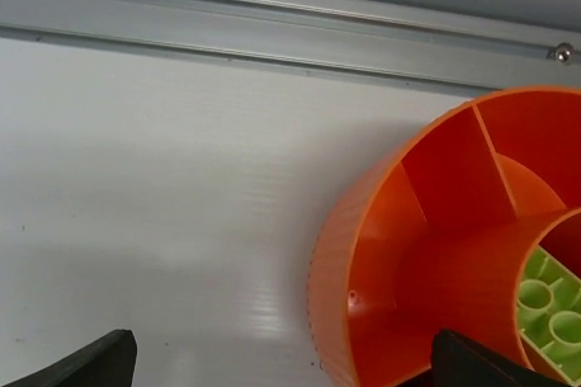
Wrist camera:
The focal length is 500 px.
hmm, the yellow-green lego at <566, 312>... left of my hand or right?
Right.

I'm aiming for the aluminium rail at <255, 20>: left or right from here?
Left.

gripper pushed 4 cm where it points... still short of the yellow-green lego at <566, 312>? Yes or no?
No.

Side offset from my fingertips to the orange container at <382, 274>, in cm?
4.6 cm to the right.

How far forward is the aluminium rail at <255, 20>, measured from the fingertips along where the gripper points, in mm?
195 mm.

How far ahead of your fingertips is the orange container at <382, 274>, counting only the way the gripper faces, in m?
0.069 m.

